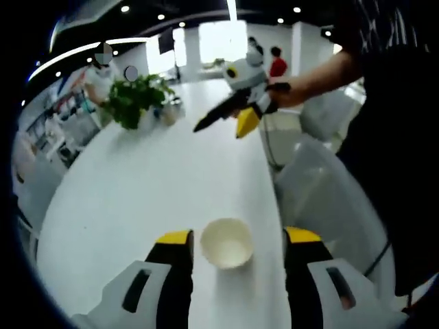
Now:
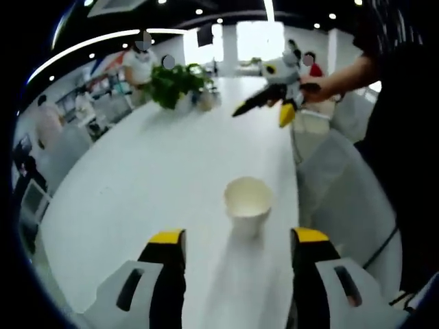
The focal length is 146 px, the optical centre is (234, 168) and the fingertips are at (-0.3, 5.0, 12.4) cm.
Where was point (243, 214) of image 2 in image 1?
[226, 264]
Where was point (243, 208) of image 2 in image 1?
[224, 257]
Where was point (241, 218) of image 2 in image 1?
[224, 270]
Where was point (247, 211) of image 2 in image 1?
[230, 260]
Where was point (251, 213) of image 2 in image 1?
[234, 262]
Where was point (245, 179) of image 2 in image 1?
[223, 225]
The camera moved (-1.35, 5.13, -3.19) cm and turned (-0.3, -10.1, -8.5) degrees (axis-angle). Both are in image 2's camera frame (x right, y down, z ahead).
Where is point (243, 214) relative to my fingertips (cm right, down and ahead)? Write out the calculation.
Match in image 1: (226, 264)
Lens distortion: too large to triangulate
Depth ≈ 19.5 cm
Right of the camera ≈ 1.1 cm
Down from the camera ≈ 6.3 cm
From the fingertips = (right, down, depth) − fingertips = (1.1, 6.3, 19.5) − (-0.3, 5.0, 12.4) = (1.4, 1.3, 7.1) cm
Between the fingers? no
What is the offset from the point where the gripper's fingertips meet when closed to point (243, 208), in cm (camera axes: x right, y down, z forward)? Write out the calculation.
Match in image 1: (224, 257)
Lens distortion: too large to triangulate
Depth ≈ 20.2 cm
Right of the camera = (x − centre x) × depth ÷ focal length = (243 − 234) × 20.2 ÷ 146 = 1.2 cm
Down from the camera = (y − centre y) × depth ÷ focal length = (208 − 168) × 20.2 ÷ 146 = 5.5 cm
From the fingertips = (right, down, depth) − fingertips = (1.2, 5.5, 20.2) − (-0.3, 5.0, 12.4) = (1.5, 0.5, 7.8) cm
Between the fingers? no
